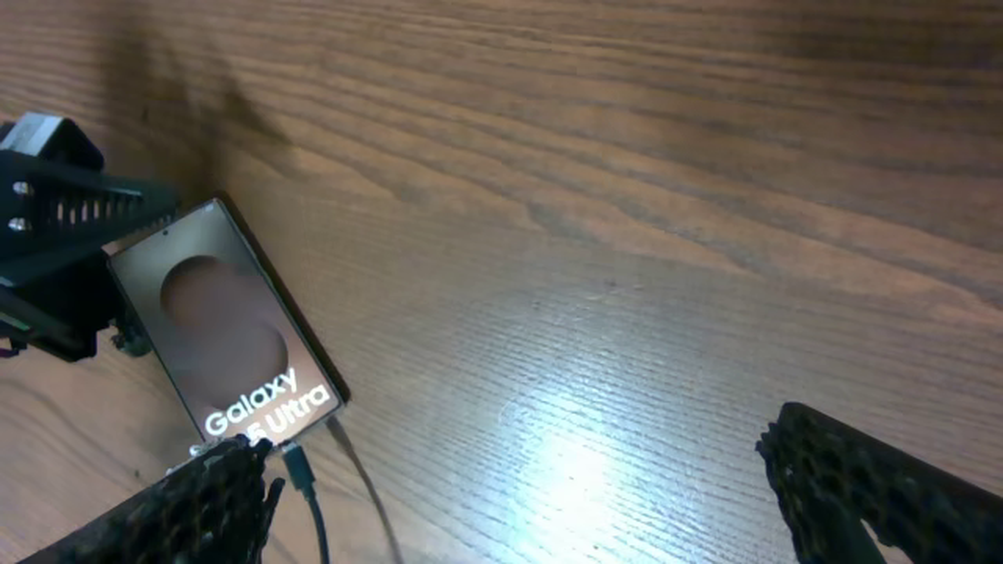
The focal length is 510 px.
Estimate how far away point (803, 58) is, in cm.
20.3
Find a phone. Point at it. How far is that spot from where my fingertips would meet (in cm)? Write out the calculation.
Where the fingertips would meet: at (495, 466), depth: about 9.5 cm
Phone: at (256, 378), depth: about 31.1 cm
Forward = object depth - fingertip depth = 31.1 - 9.5 = 21.6 cm
Right of the fingertips: about -14.7 cm
Down from the fingertips: about 2.6 cm
Straight-line distance = sqrt(forward^2 + right^2 + down^2) = sqrt(21.6^2 + (-14.7)^2 + 2.6^2) = 26.3 cm
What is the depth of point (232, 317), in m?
0.318
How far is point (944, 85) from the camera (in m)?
0.186
